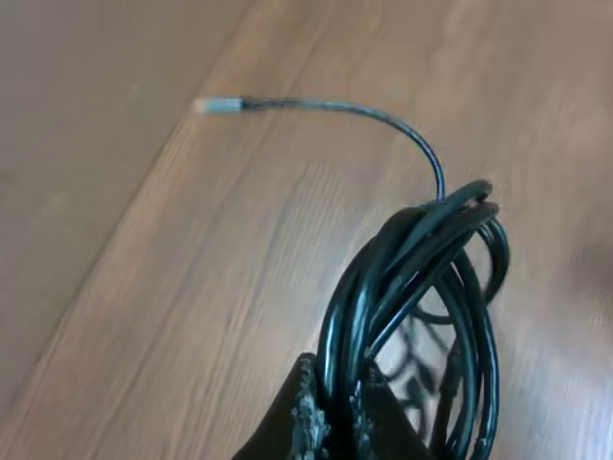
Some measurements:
<question>Let me check the distance from the surface at 244,302 to the surface at 9,409. Answer in cm. Format: JSON</question>
<answer>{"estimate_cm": 38.4}</answer>
<question>How far back from the lens is the surface at 150,216, in cm? Format: JSON</question>
<answer>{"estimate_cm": 68.5}</answer>
<question>depth from camera for the small pale plug
Answer in cm. Format: JSON</question>
<answer>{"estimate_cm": 72.7}</answer>
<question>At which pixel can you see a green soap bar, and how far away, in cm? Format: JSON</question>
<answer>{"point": null, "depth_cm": null}</answer>
